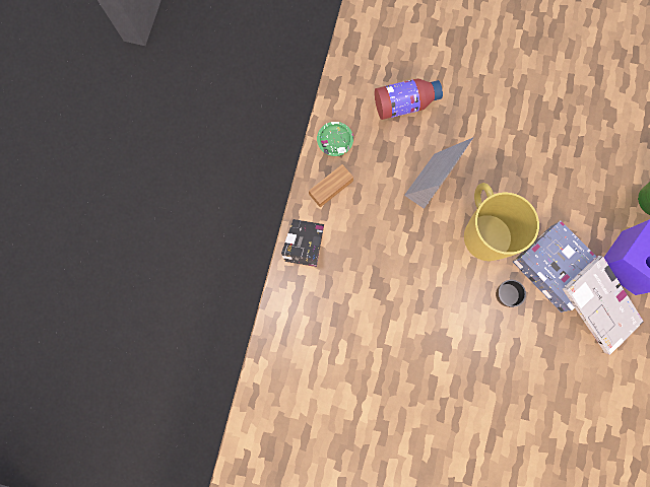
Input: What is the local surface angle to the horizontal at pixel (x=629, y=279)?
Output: 90 degrees
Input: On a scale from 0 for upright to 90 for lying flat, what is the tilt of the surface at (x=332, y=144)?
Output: 89 degrees
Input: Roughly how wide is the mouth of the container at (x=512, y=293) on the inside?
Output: 3.7 centimetres
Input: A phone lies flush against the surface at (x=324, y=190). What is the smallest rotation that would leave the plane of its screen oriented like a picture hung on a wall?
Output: 89 degrees
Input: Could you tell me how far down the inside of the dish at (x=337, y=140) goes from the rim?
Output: 0.8 centimetres
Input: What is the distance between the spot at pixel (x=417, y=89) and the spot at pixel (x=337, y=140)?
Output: 14.8 centimetres
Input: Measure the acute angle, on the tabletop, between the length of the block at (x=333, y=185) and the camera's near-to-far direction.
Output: 52 degrees
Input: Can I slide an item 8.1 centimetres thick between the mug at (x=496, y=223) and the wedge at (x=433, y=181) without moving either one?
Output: Nope
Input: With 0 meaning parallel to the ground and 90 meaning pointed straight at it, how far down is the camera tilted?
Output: 79 degrees
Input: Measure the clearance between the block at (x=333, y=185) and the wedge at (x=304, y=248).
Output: 2.6 centimetres
